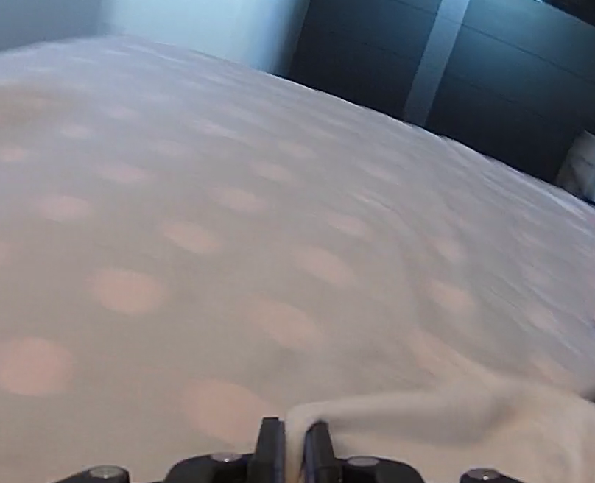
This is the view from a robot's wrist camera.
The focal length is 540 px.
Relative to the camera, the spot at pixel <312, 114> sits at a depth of 134.2 cm.
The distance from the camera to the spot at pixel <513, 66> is 219.9 cm.
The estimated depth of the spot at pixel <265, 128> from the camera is 115.2 cm.
